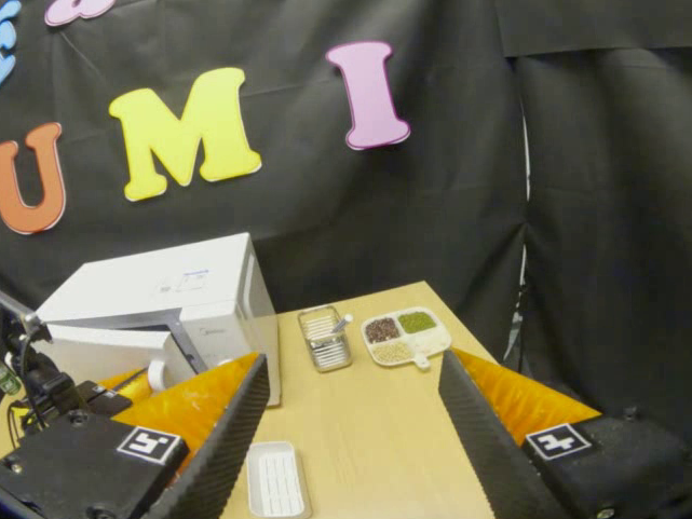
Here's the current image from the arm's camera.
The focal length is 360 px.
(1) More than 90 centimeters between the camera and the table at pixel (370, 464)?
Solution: no
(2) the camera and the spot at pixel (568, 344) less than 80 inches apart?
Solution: yes
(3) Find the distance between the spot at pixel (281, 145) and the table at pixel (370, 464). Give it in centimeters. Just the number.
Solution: 76.5
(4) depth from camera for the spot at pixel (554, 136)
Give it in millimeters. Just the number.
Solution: 717
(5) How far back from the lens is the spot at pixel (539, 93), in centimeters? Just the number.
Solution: 70.1
